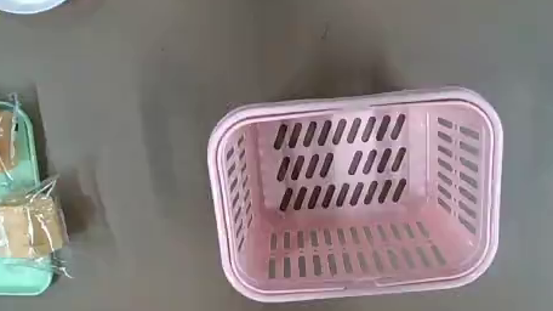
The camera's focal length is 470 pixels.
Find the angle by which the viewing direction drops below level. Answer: Approx. 77 degrees.
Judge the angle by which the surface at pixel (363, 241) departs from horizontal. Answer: Approx. 86 degrees.
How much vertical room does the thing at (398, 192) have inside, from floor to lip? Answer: Approx. 15.6 centimetres.
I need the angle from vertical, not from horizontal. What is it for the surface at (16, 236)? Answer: Approx. 86 degrees.
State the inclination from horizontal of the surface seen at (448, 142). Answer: Approx. 85 degrees.
